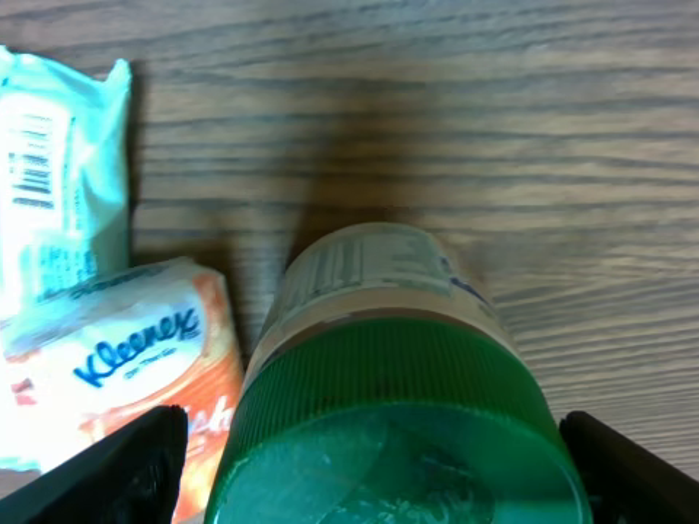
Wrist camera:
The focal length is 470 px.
> Looking at this photo, what's the depth of the spot at (x=424, y=38) in inches? No need to be exact. Return JSON.
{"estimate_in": 5}
> Estimate the distance between the camera and the spot at (x=37, y=22). In inches, please. No need to be exact. Return JSON.
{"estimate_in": 5}
> Give me the depth of the spot at (x=645, y=443). In inches, please. No need to be exact. Return JSON.
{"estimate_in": 7}
> How far does the spot at (x=220, y=248) lie from the point of view of this shot in inches? No need to be exact. Return JSON.
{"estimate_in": 6}
> Is the spot at (x=587, y=185) nearer than 7 inches to the camera or not? Return JSON.
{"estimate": true}
> Hey, which is nearer the camera, the spot at (x=140, y=197) or the spot at (x=342, y=446)? Return JSON.
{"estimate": "spot at (x=342, y=446)"}
